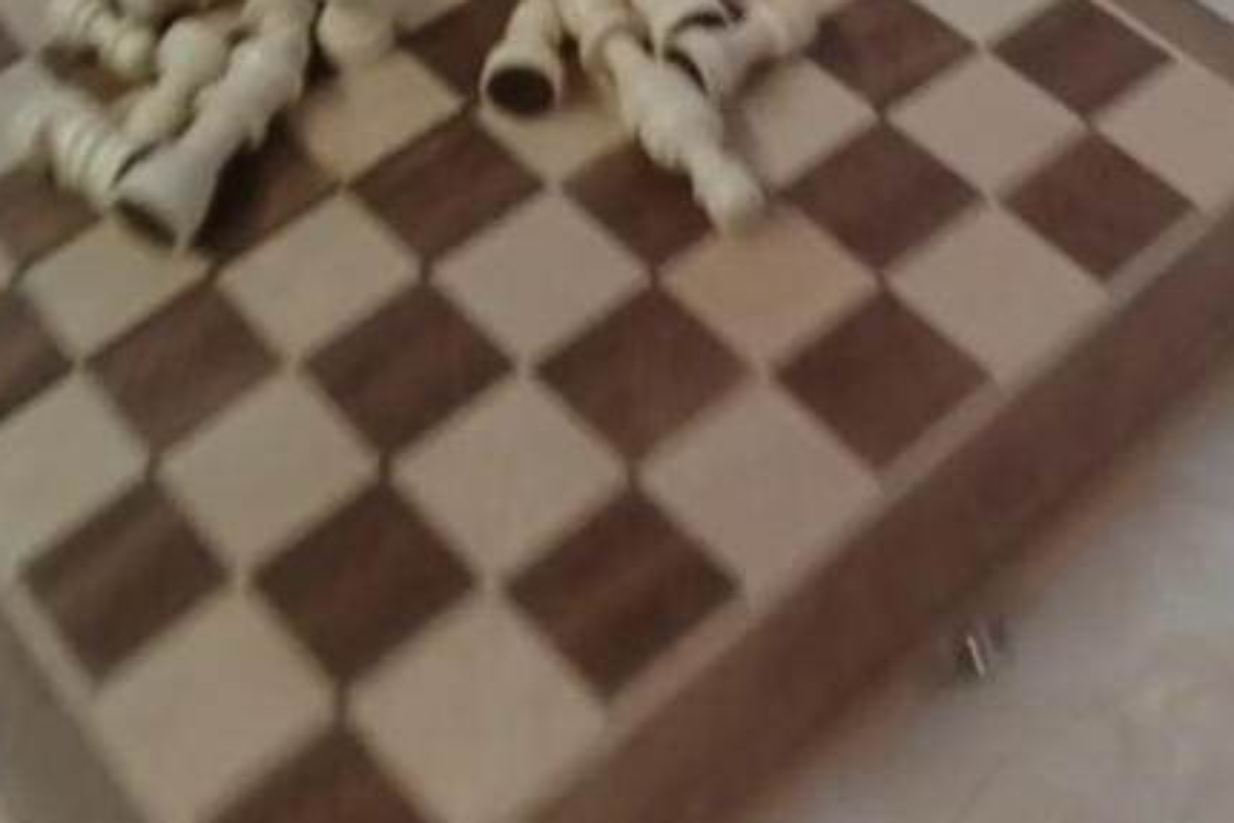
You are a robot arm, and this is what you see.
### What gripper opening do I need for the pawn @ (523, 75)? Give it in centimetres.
My estimate is 1.6 cm.

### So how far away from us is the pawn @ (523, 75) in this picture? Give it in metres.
Approximately 0.310 m.

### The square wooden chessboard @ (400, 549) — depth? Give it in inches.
Roughly 9.9 in from the viewpoint.

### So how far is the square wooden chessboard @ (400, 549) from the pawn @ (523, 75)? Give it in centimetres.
roughly 11.6 cm

